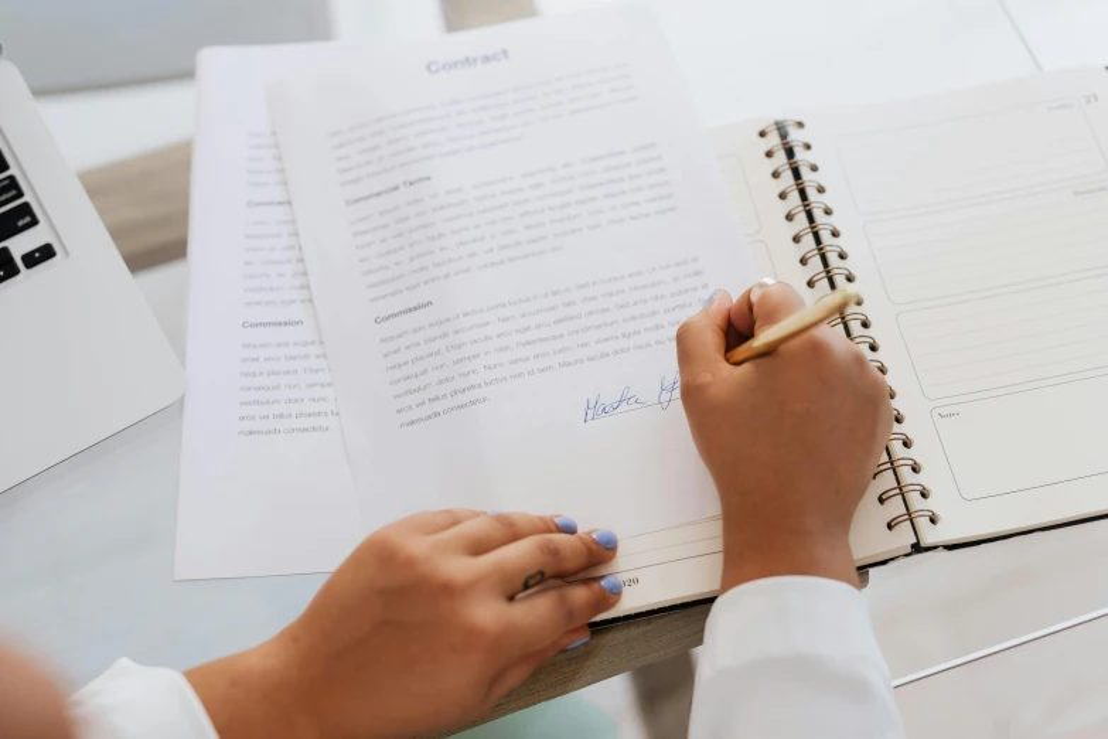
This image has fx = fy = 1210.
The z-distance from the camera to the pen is 51.2 cm.
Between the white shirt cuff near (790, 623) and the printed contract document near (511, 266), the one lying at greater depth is the printed contract document.
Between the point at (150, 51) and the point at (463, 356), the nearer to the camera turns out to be the point at (463, 356).
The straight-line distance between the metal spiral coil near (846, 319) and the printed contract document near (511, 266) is 16.4 cm.
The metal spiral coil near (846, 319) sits 57.4 cm from the camera.
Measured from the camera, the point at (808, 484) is 52.5 cm away.
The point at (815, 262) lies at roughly 59.3 cm from the camera.
